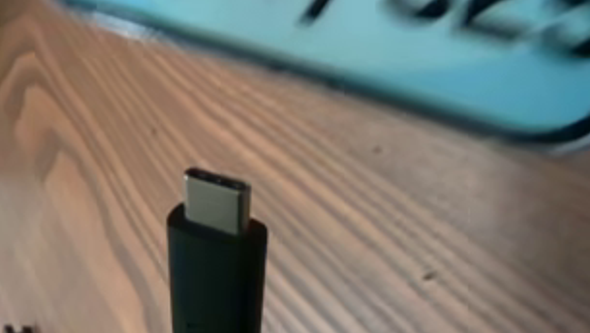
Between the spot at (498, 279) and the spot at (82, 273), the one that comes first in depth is the spot at (498, 279).
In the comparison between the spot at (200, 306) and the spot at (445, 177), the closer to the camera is the spot at (200, 306).
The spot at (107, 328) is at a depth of 34 cm.
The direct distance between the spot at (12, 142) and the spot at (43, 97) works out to 7 cm.
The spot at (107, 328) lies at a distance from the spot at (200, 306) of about 28 cm.
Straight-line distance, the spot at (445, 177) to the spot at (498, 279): 3 cm.
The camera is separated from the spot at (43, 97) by 50 cm.
